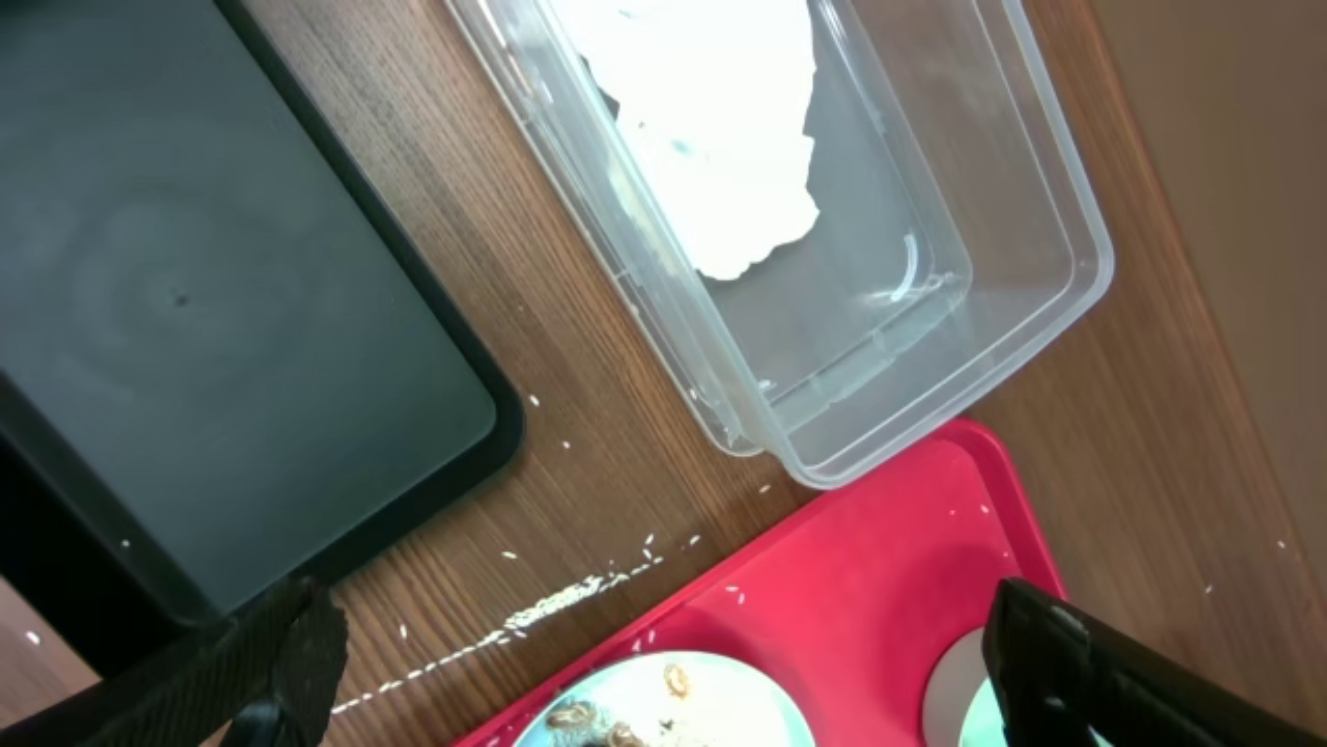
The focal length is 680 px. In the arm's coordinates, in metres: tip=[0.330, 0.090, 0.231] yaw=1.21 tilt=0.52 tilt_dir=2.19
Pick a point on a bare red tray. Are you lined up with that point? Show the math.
Bare red tray: pixel (840, 602)
Going straight down, the gripper lands at: (511, 428)
Error right in the picture: about 0.186 m
Error up in the picture: about -0.106 m
Picture right, in the arm's axes = (cos(yaw), sin(yaw)) = (cos(1.21), sin(1.21)) = (0.353, 0.936)
Picture up, in the arm's axes = (-sin(yaw), cos(yaw)) = (-0.936, 0.353)
Move = error right * picture right + error up * picture up = 0.186 * (0.353, 0.936) + (-0.106) * (-0.936, 0.353) = (0.165, 0.137) m
Goal = tip + move = (0.330, 0.090) + (0.165, 0.137) = (0.495, 0.227) m
Length of the move = sqrt(0.165^2 + 0.137^2) = 0.214 m
Lined up (within 0.02 m)? 0.214 >= 0.02, so no
